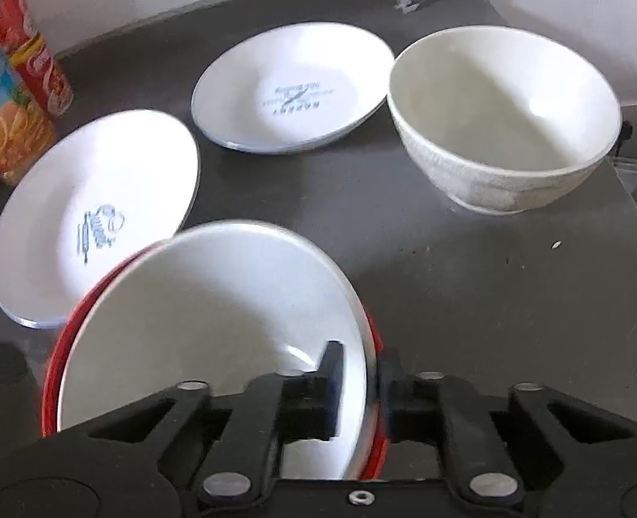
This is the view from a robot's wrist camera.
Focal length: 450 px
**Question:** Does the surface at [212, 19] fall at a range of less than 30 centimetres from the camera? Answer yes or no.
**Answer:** No.

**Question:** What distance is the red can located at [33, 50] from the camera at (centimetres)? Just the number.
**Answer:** 39.3

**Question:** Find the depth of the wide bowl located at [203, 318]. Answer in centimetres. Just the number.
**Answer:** 20.9

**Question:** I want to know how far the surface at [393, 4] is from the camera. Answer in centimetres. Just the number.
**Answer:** 45.6

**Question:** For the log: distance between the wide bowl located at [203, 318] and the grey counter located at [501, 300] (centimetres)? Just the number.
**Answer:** 17.5

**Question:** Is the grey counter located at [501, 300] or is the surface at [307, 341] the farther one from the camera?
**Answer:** grey counter located at [501, 300]

